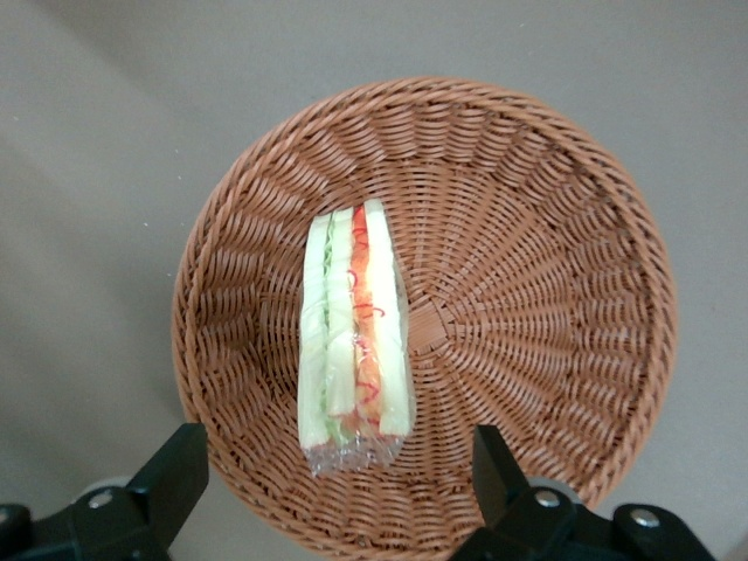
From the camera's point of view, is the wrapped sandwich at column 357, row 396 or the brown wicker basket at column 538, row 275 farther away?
brown wicker basket

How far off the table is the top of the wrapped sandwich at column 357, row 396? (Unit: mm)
128

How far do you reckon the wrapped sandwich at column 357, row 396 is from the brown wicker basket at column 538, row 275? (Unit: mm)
165

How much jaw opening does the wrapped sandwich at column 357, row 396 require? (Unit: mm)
51

